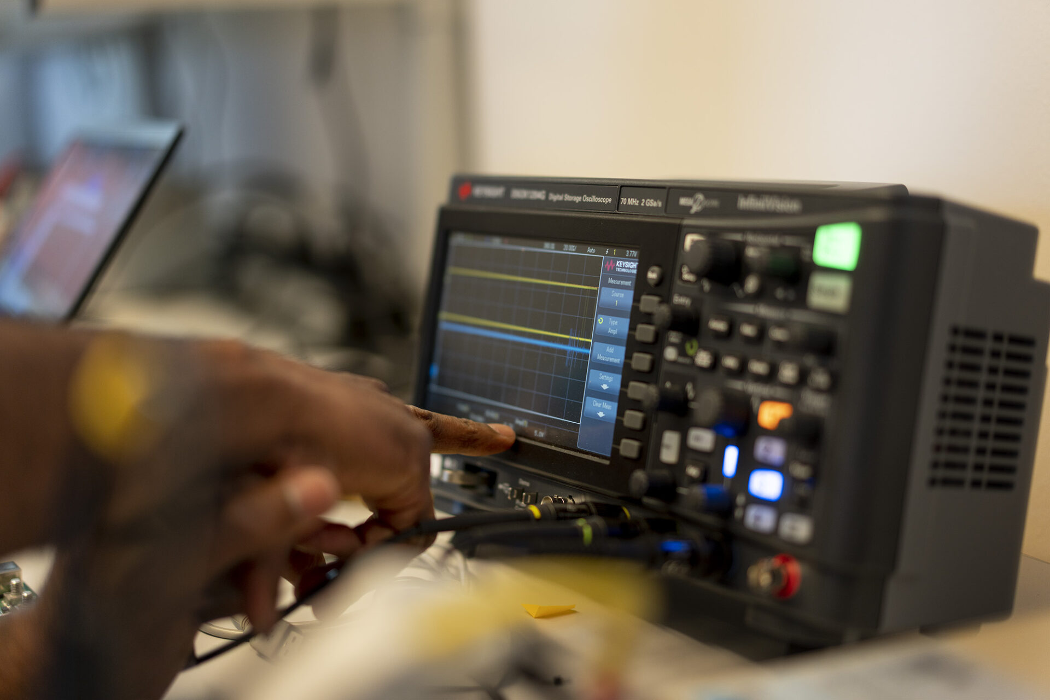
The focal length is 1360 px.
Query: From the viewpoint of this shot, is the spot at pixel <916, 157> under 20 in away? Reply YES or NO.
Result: NO
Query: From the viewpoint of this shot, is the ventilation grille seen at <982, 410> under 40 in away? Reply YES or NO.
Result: YES
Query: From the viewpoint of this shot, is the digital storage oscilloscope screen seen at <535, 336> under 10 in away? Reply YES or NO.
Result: NO
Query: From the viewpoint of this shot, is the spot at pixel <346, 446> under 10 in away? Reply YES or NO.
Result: NO
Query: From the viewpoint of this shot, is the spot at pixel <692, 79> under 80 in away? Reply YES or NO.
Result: YES
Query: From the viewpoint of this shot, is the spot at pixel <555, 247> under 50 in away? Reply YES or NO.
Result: YES
